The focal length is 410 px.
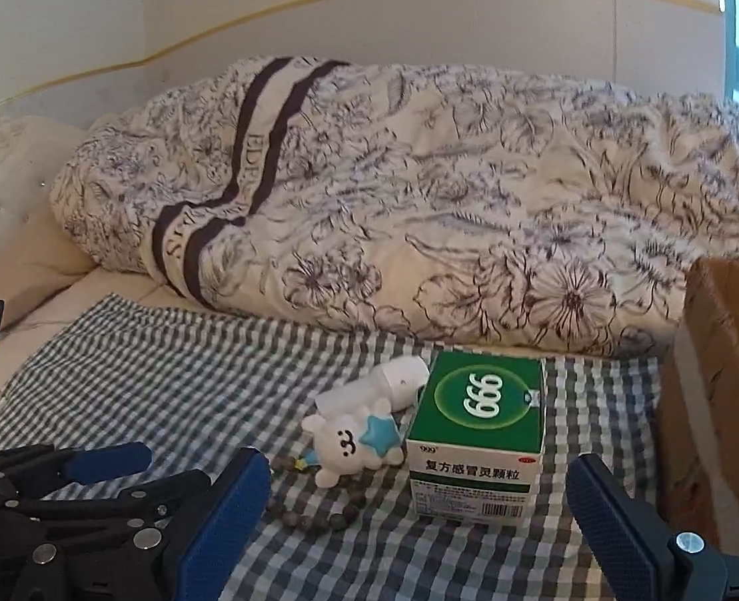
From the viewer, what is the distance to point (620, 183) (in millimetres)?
460

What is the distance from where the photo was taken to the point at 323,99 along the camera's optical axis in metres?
0.721

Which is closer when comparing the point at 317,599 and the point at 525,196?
the point at 317,599

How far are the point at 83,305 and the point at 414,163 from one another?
0.663 meters

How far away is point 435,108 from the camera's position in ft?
2.165

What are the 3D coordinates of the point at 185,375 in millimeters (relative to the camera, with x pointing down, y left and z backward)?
(81, 212, -433)

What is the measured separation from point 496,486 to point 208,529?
0.610ft

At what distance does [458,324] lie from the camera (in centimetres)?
39.8

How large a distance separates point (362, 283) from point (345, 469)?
0.209 metres

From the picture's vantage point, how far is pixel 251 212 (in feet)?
2.212

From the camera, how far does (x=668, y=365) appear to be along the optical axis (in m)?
0.240

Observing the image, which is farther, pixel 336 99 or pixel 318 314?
pixel 336 99

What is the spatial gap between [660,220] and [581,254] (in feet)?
0.477

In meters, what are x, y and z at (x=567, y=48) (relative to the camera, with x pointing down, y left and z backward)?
(-0.690, -0.492, -0.853)

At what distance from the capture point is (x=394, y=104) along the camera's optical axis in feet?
2.255

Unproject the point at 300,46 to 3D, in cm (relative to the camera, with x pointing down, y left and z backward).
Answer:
(-81.7, 24.4, -113.2)

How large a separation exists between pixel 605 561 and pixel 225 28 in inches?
64.83

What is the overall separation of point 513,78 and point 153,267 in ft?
2.206

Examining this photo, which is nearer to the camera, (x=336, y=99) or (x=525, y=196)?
(x=525, y=196)

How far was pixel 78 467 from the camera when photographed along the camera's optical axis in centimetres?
17.4

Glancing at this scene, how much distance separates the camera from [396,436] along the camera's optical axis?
0.930 ft

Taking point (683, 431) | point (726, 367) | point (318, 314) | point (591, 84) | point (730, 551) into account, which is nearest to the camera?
point (730, 551)

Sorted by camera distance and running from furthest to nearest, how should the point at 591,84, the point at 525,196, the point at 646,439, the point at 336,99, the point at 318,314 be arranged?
the point at 336,99, the point at 591,84, the point at 525,196, the point at 318,314, the point at 646,439
